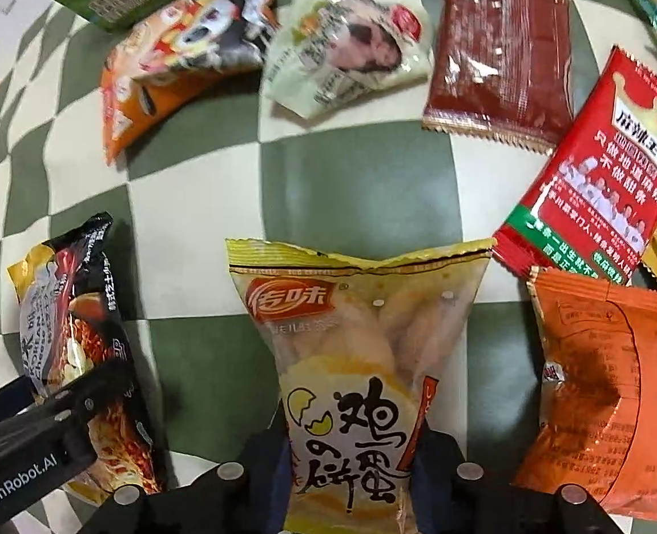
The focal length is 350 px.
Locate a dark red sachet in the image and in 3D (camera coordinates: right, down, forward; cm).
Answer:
(500, 57), at (5.8, -7.7, 9.8)

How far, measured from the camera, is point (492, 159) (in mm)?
110

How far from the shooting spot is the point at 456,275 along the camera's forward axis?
0.092 meters

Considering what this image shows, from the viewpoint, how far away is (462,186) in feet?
0.367

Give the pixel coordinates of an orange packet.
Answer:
(614, 394)

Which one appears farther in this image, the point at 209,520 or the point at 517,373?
the point at 517,373

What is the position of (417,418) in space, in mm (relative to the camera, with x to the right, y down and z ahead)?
(23, 39, 84)

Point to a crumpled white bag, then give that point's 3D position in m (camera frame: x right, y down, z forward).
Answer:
(346, 40), at (0.005, -0.086, 0.112)

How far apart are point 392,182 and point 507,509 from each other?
0.104m

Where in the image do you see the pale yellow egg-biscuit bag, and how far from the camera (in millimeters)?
(351, 377), 86 millimeters

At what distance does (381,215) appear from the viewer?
119 millimetres

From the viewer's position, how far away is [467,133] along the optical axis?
4.44 inches

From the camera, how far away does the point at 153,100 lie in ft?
0.465

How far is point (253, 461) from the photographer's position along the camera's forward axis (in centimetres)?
7.9

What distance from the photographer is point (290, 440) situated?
0.090 meters

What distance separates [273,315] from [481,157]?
0.088 m

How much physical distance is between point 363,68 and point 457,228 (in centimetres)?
6.7

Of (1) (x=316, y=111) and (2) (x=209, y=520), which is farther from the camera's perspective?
(1) (x=316, y=111)

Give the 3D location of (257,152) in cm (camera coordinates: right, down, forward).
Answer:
(-2.9, -4.7, 13.6)

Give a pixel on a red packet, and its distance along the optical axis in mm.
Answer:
(603, 166), 91 mm

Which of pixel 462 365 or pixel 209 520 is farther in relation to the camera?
pixel 462 365

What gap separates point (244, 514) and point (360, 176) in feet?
0.360
